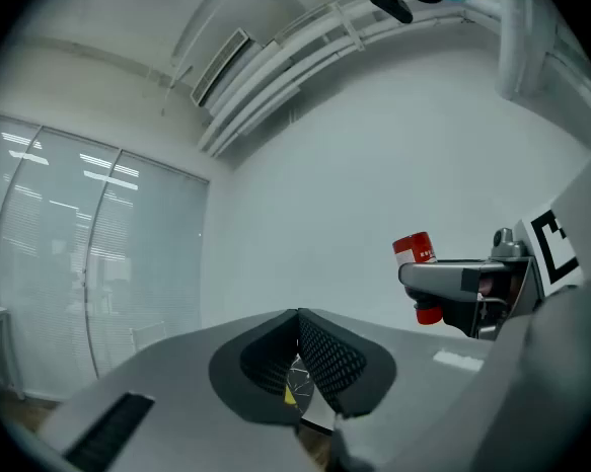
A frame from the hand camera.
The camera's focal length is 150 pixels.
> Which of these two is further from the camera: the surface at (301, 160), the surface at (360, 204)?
the surface at (301, 160)
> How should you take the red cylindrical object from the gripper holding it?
Grip it firmly before the other gripper releases
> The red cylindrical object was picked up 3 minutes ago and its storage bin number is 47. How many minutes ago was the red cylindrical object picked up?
3 minutes ago
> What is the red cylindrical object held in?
The other gripper's jaws
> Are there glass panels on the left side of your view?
Yes, there are large glass panels on the left.
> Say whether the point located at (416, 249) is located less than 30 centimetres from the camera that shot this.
yep
